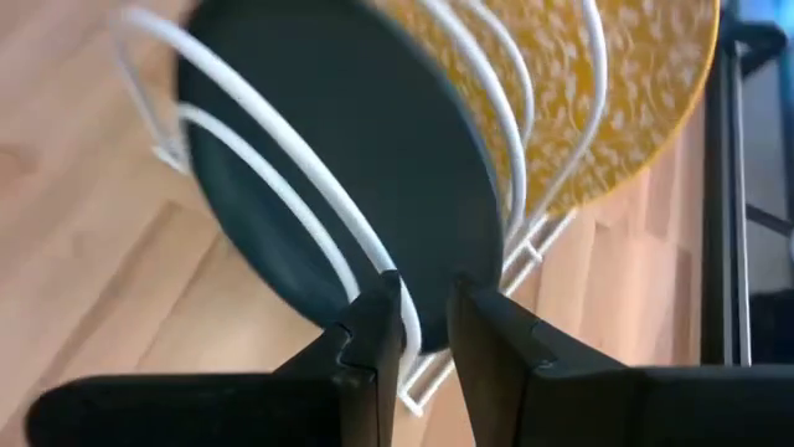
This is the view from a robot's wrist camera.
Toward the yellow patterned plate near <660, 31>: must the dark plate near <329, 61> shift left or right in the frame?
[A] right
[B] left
[A]
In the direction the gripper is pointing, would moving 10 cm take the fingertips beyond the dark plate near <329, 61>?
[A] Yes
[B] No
[A]
